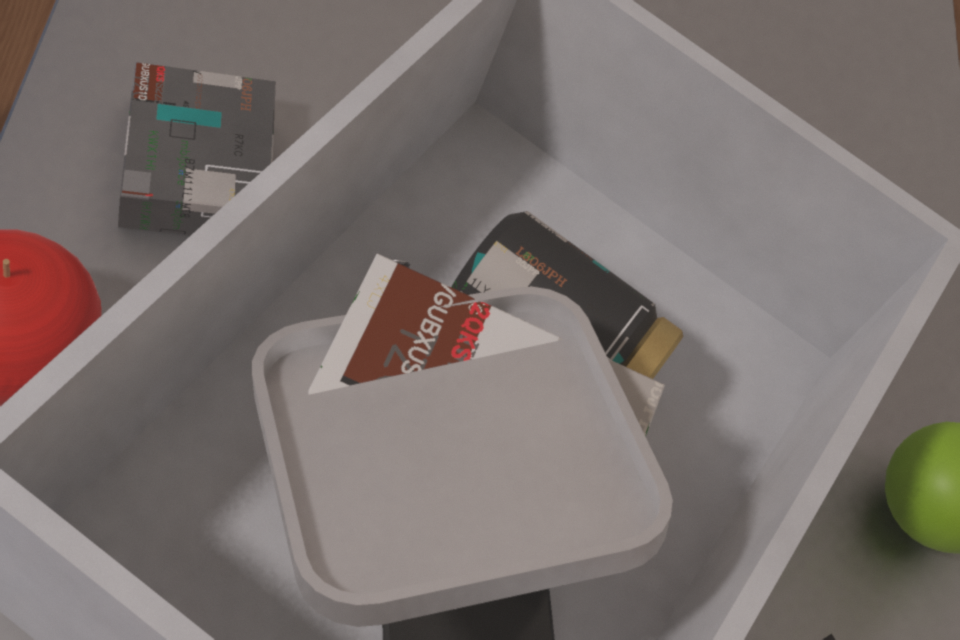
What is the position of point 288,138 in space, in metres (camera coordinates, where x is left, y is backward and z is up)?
(0.101, -0.711, 0.096)

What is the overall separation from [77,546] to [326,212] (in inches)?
9.08

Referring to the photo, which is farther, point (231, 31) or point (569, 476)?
point (231, 31)

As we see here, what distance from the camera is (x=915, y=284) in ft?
2.07

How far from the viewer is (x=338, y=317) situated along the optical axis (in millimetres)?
551

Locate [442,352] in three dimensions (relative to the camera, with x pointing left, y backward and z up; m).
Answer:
(0.015, -0.551, -0.013)

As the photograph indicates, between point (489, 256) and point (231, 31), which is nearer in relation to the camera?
point (489, 256)

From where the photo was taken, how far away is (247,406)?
24.54 inches

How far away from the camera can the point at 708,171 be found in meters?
0.69

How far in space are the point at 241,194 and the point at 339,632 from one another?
19.3cm

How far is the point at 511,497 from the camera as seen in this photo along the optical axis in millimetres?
503

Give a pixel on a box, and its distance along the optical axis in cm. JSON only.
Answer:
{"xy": [191, 145], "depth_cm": 65.8}

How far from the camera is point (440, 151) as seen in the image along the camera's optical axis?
0.73 m

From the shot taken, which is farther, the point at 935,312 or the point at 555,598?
the point at 935,312

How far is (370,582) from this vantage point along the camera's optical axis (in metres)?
0.47

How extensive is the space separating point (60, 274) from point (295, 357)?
0.11 meters

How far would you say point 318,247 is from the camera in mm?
663

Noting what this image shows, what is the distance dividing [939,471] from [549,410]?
22.6cm
